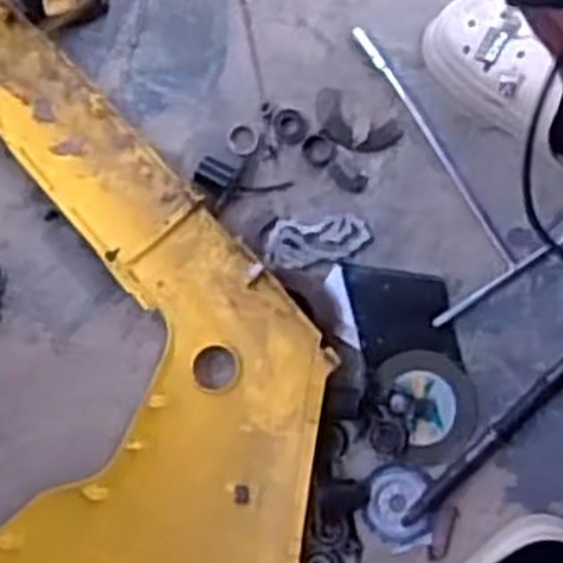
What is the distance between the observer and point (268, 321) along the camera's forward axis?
927 mm

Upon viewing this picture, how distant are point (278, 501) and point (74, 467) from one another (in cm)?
19.9

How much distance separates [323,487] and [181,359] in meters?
0.175

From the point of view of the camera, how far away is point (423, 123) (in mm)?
951

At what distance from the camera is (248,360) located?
94.3cm

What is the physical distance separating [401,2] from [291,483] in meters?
0.484

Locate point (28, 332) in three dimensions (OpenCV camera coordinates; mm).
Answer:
(-245, 48, 988)

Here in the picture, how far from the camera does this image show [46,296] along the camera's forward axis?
984 millimetres

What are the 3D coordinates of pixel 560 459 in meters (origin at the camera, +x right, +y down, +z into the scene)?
(0.259, 0.163, 0.918)

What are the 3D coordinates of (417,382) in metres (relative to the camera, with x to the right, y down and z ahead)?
(0.129, 0.094, 0.931)

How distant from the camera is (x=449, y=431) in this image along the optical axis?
0.919 m

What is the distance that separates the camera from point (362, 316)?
941 millimetres

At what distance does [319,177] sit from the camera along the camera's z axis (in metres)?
0.960

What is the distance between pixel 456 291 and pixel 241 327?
0.682 ft

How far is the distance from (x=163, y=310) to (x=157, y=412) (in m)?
0.093

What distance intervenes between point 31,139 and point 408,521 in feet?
1.687

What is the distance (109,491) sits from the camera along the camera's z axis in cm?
92.1

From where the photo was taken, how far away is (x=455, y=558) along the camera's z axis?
92.3 centimetres
